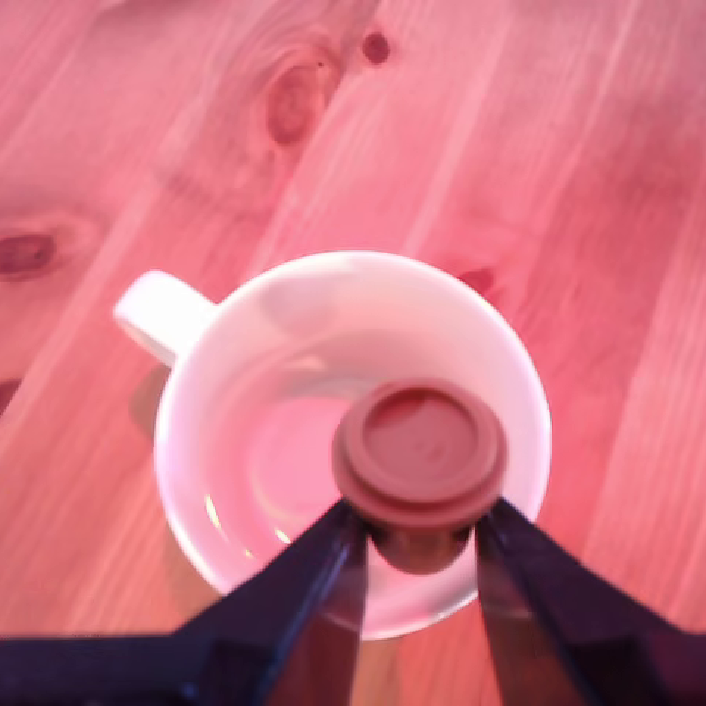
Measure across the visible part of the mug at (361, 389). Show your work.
Physical size ≈ 8.1 cm
Edge pixels: (155, 440), (525, 350)
Apparent size = sqrt((525 - 155)^2 + (440 - 350)^2) = 381 px
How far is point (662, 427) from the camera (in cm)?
23.0
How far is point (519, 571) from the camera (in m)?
0.092
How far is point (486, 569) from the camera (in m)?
0.108
